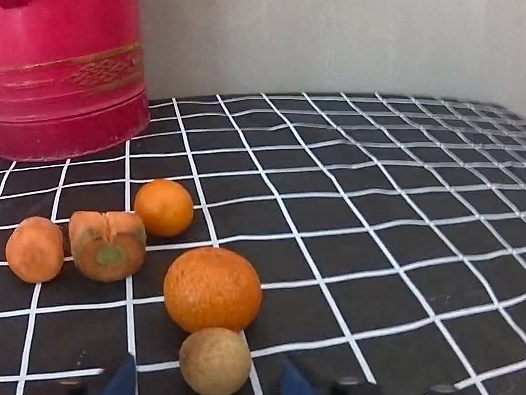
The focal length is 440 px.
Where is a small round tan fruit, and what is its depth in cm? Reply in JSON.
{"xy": [215, 354], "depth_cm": 14.9}
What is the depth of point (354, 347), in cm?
17.6
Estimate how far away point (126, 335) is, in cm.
18.2
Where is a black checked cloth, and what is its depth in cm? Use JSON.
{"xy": [424, 243], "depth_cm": 23.5}
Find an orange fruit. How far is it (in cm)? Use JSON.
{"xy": [212, 285], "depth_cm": 16.4}
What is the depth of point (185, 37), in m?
0.41
